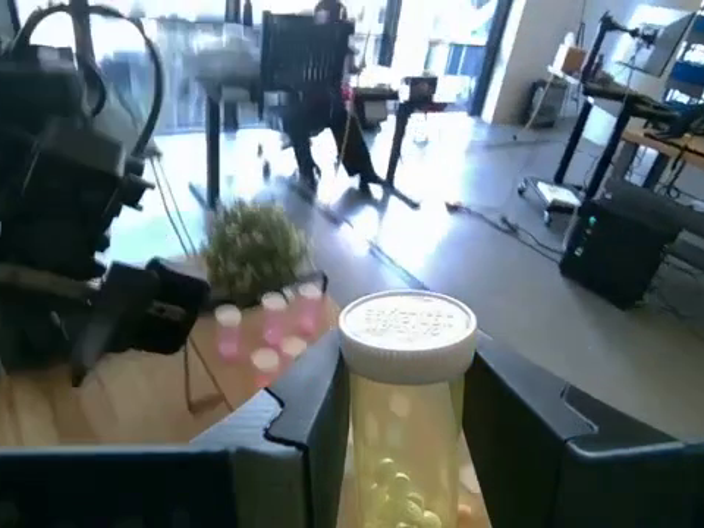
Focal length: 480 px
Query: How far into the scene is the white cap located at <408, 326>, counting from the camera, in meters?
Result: around 0.089 meters
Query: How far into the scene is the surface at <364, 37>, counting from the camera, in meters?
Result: around 4.150 meters
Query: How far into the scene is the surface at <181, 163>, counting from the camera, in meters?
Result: around 3.333 meters
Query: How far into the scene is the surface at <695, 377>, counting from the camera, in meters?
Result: around 2.193 meters
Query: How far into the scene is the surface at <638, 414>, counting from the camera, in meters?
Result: around 1.936 meters
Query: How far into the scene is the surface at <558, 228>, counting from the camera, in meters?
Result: around 3.365 meters
